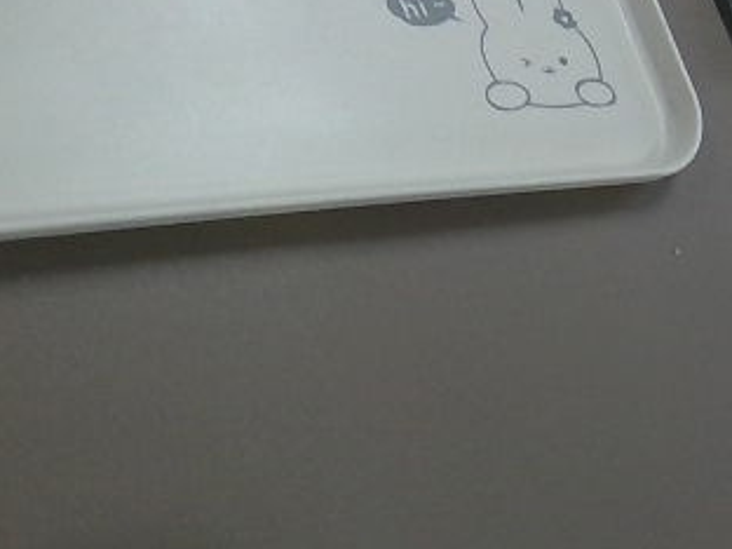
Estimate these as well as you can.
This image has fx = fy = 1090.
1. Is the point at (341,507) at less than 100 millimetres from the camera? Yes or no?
no
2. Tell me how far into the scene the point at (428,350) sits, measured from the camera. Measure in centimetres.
33.4 centimetres
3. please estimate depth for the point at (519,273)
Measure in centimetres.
36.1 centimetres
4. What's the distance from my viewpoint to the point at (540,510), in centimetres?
32.9 centimetres
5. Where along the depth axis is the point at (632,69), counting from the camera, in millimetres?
421 millimetres
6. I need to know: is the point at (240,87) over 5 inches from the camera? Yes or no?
yes
